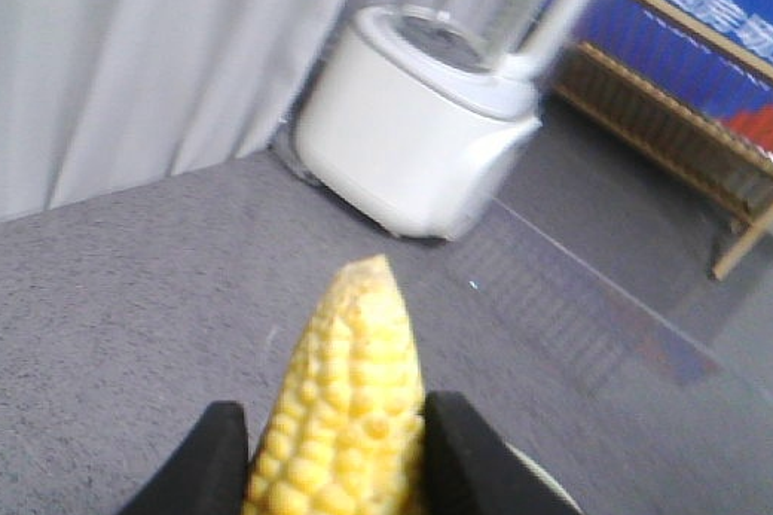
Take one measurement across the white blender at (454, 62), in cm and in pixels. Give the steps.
True size ≈ 20.8 cm
Endpoints: (358, 10), (538, 107)
Apparent size = √((538 - 358)² + (107 - 10)²) = 204 px
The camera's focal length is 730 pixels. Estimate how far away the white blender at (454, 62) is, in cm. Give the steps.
Depth = focal length · true size / apparent size = 730 · 20.8 / 204 = 74.4 cm
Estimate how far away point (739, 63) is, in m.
0.94
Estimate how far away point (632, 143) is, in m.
1.26
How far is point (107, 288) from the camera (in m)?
0.54
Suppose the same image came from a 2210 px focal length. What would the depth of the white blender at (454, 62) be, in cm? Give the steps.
Depth = focal length · true size / apparent size = 2210 · 20.8 / 204 = 225.3 cm
